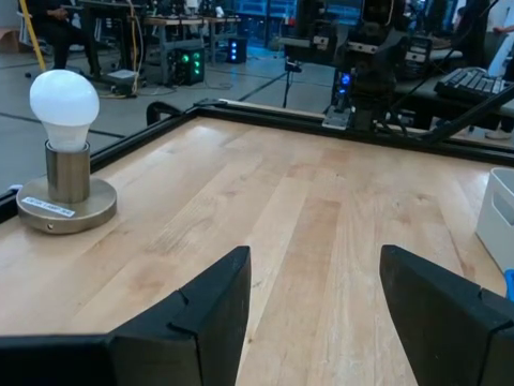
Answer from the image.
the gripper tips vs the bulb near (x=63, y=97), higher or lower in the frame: lower
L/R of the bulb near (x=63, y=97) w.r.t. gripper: left
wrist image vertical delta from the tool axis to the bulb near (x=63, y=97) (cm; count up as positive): +3.3
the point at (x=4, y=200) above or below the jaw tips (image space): above
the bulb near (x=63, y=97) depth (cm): 32.1
